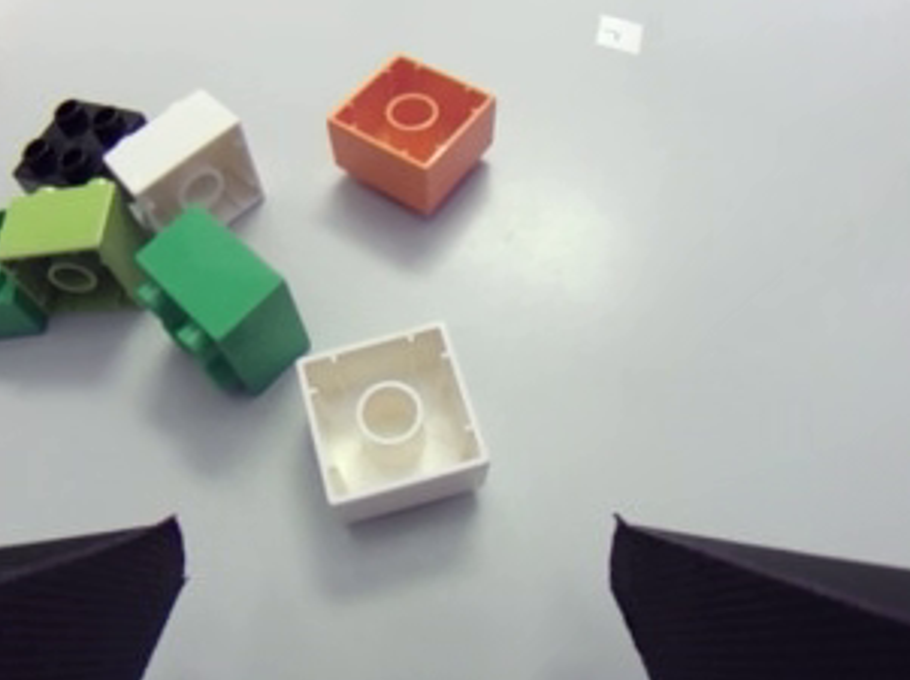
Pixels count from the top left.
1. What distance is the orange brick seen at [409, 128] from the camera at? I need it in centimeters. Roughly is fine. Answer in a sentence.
The orange brick seen at [409, 128] appears at a camera distance of 16 cm.
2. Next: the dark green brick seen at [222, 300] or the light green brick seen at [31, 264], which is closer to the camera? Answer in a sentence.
Of the two, the dark green brick seen at [222, 300] and the light green brick seen at [31, 264], the one nearest the camera is the dark green brick.
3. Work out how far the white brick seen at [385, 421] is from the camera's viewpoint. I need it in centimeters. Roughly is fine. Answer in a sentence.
The white brick seen at [385, 421] sits 14 cm from the camera.
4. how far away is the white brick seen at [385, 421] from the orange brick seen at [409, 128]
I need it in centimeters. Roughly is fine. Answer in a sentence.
The segment joining the orange brick seen at [409, 128] and the white brick seen at [385, 421] has a length of 7 cm.
